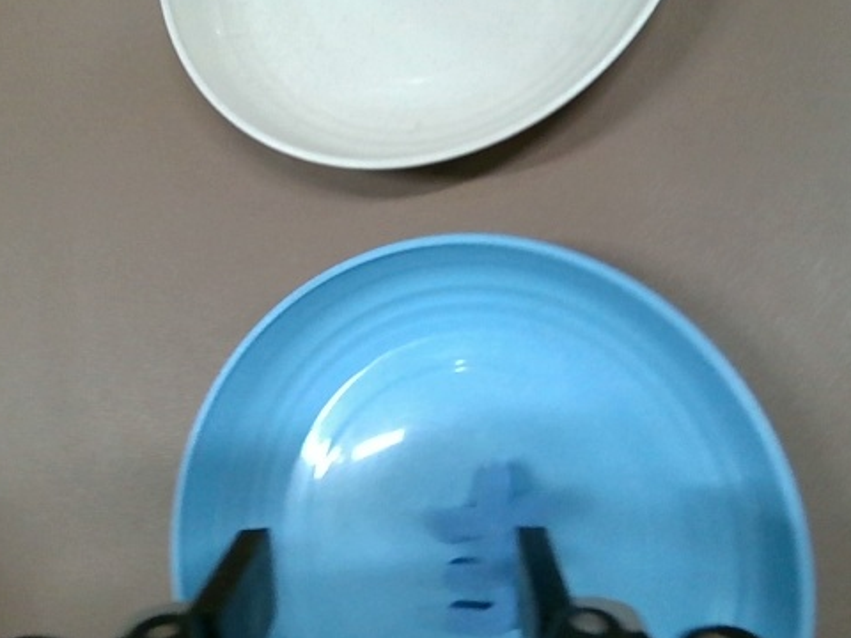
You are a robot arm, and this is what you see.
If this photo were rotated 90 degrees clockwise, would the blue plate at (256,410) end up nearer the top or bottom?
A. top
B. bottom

A

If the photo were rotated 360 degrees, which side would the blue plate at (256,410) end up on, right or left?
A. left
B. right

A

